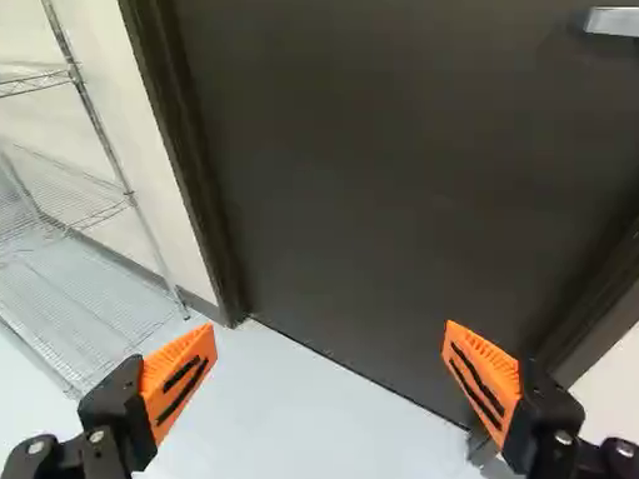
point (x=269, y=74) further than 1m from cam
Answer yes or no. No.
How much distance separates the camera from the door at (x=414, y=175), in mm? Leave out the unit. 561
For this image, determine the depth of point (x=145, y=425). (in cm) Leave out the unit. 11.2
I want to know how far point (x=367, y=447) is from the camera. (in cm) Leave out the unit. 86.7
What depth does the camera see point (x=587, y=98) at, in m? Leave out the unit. 0.383
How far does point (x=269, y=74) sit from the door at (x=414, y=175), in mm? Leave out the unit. 351
